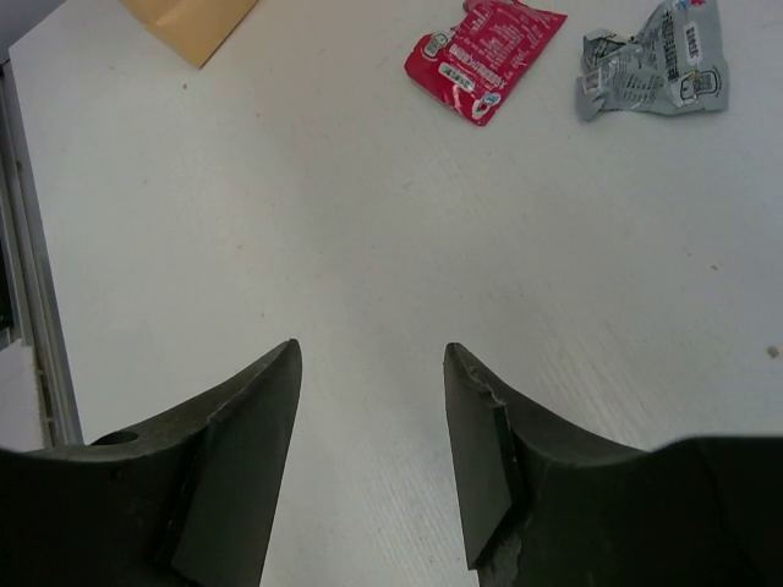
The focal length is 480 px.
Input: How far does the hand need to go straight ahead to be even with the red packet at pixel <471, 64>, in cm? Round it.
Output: It's 28 cm.
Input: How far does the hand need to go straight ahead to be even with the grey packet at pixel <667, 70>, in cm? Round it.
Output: It's 23 cm.
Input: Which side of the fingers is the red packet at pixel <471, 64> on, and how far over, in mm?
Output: About 64 mm right, I think.
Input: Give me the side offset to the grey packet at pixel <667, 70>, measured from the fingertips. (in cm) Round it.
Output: 19 cm right.
